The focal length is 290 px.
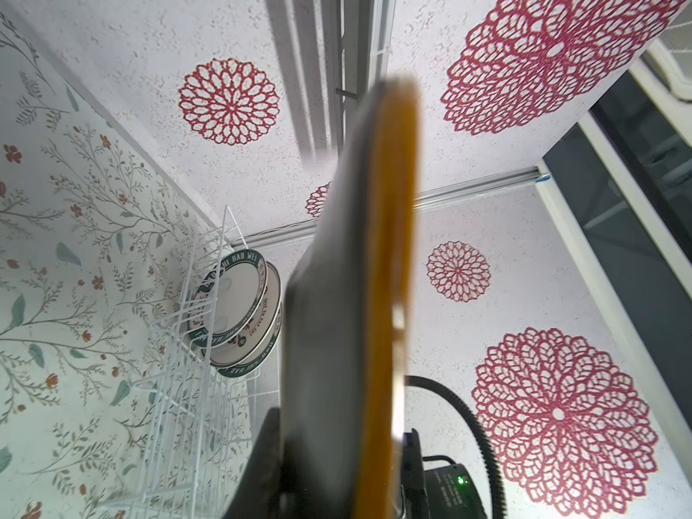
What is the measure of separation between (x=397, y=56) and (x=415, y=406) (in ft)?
2.415

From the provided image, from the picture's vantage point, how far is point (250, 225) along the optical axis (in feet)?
2.789

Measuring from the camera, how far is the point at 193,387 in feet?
1.546

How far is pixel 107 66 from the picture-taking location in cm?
36.4

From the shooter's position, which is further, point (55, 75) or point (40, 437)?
point (55, 75)

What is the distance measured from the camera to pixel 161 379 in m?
0.383

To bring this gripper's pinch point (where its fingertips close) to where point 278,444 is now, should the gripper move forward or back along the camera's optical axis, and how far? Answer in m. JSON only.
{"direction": "back", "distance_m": 0.022}

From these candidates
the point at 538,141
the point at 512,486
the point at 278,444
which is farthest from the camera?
the point at 538,141

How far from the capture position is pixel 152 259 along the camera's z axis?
42.5 centimetres

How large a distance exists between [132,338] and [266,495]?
39.8 cm

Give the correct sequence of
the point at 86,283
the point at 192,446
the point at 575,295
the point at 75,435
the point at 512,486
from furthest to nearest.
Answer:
the point at 575,295, the point at 512,486, the point at 192,446, the point at 86,283, the point at 75,435

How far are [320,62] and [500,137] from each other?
516mm

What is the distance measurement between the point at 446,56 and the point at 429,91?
0.062m

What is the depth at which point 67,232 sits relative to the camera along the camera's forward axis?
0.278 metres

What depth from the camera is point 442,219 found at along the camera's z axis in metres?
0.944

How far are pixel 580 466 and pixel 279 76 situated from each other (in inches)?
40.14

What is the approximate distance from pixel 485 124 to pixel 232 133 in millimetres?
558

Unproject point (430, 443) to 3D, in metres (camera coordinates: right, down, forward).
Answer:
(0.201, 0.429, 0.764)

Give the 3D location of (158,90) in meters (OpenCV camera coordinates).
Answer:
(-0.295, -0.250, 0.418)

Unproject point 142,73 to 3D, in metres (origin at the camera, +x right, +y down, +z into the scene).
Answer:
(-0.301, -0.258, 0.389)

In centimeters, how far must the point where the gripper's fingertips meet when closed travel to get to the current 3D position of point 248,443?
71.4

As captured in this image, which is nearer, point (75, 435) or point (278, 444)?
point (278, 444)

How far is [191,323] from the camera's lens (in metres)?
0.489

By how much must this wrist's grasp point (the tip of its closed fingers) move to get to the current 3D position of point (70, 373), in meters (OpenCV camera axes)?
(-0.258, 0.056, 0.159)

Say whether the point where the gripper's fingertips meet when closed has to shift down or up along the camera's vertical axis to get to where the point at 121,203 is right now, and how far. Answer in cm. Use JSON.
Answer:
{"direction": "up", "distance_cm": 12.6}

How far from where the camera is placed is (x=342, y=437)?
62 millimetres

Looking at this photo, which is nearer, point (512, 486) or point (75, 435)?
point (75, 435)
